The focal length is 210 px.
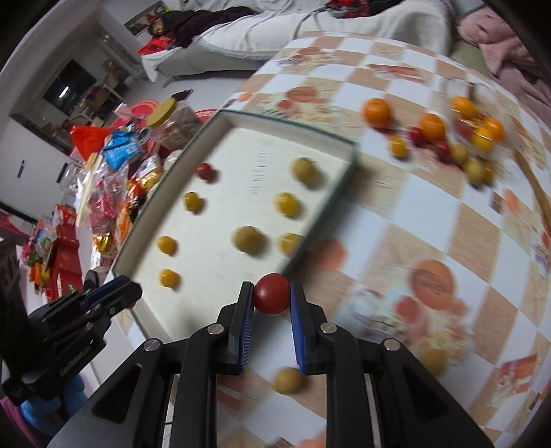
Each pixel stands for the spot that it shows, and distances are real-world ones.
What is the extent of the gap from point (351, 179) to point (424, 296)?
134 mm

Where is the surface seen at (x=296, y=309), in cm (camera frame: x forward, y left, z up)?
(9.3, -1.2, -3.4)

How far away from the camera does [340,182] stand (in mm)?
174

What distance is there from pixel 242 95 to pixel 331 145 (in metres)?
0.222

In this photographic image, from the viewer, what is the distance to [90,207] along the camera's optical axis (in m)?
0.484

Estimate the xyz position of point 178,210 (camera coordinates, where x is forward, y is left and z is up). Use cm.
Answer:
(26.8, 12.5, 3.4)

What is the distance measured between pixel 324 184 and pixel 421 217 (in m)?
0.104

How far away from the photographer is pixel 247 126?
266 millimetres

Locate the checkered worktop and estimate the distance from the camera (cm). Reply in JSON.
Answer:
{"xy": [430, 221], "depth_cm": 15.8}

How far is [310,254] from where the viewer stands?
192mm

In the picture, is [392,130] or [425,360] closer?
[425,360]

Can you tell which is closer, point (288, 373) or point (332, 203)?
point (288, 373)

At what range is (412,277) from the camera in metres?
0.153

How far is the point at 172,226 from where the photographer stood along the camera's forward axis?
262 millimetres

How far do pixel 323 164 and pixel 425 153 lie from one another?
0.123m

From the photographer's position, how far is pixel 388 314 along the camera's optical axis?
151mm

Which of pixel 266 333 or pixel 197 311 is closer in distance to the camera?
pixel 266 333

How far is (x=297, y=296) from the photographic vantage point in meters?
0.103
